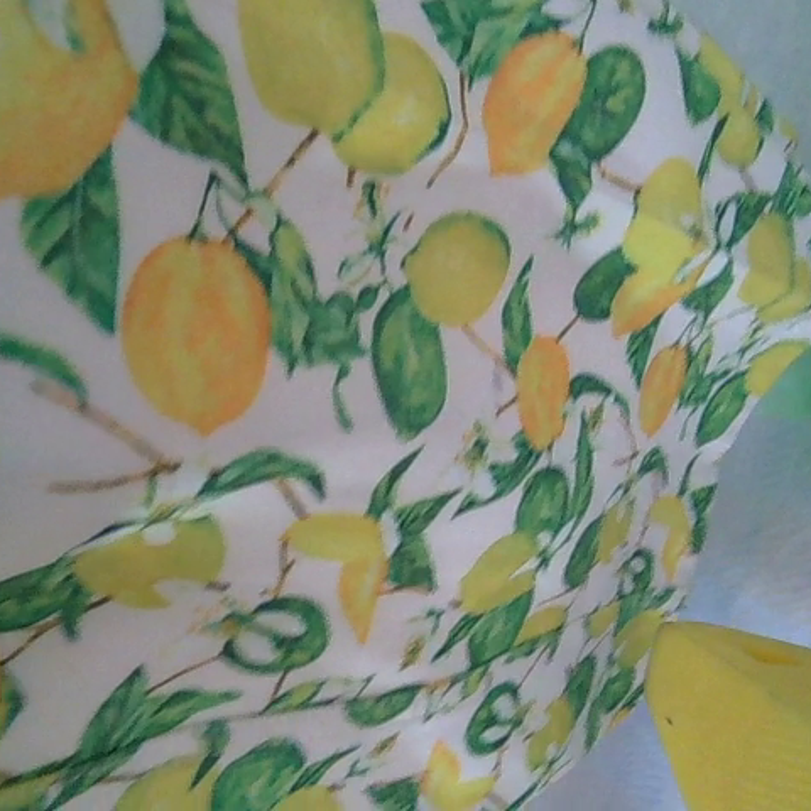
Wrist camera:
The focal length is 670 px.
Input: If the end effector travels 1 cm straight along where it's pointed, does it stop short of the cloth at 304,460? (Y/N)
Output: Y.
Input: What left-right and up-down translation of the end effector aligns it with the cloth at 304,460, leaving depth alone in cm?
Output: Left 0.3 cm and up 2.0 cm.
